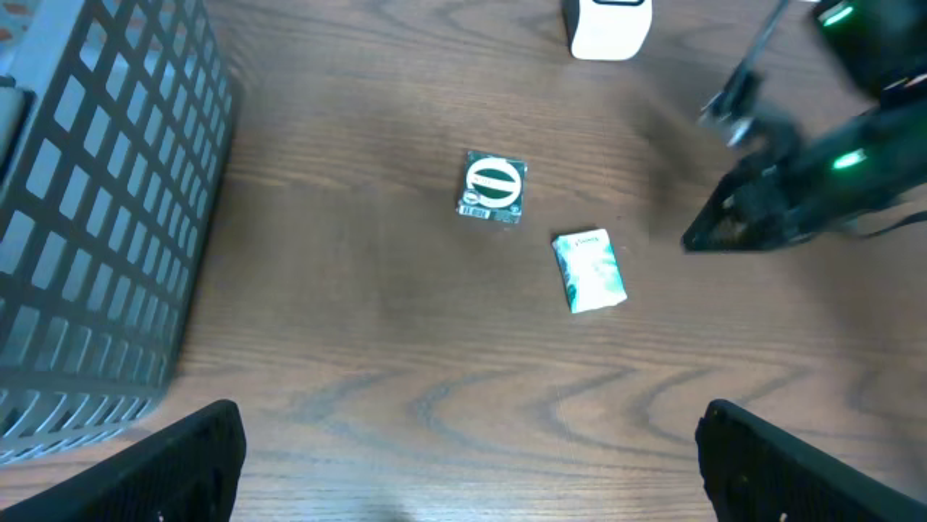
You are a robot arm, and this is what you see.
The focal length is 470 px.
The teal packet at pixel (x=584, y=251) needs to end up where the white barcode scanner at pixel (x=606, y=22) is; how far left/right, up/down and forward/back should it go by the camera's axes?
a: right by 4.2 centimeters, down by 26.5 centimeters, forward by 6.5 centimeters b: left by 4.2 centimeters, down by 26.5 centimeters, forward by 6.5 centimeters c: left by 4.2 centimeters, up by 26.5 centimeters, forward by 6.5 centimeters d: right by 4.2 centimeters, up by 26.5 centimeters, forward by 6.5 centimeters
d: right by 4.2 centimeters, up by 26.5 centimeters, forward by 6.5 centimeters
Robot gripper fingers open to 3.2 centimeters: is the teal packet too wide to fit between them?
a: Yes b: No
a: Yes
